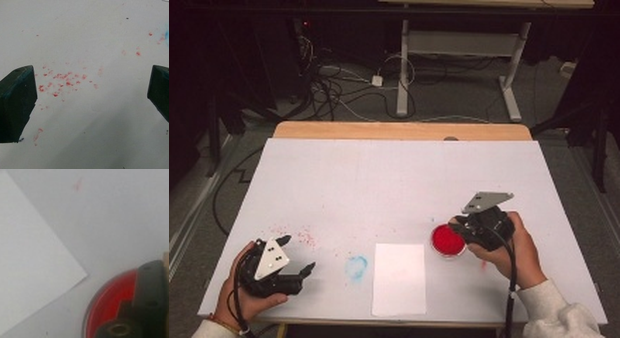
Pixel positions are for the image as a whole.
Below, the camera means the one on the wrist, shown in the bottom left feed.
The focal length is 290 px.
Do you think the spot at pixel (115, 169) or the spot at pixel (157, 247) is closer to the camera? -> spot at pixel (157, 247)
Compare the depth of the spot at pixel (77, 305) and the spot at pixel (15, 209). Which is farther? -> spot at pixel (15, 209)
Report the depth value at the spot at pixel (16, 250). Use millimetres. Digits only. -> 203
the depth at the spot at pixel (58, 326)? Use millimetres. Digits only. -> 174
